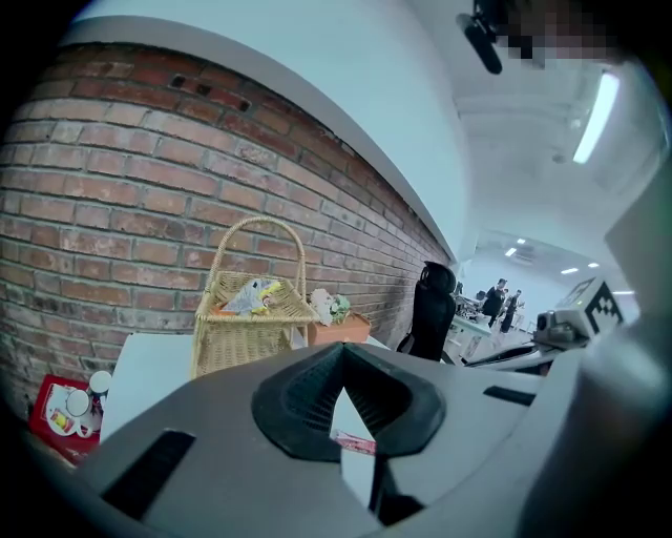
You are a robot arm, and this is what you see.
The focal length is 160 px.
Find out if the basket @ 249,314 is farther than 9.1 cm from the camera Yes.
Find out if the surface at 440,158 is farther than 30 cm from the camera Yes.
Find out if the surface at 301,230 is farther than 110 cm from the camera No.
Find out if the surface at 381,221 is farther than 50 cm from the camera Yes.
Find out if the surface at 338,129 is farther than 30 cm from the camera Yes.
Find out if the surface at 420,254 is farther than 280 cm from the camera No.
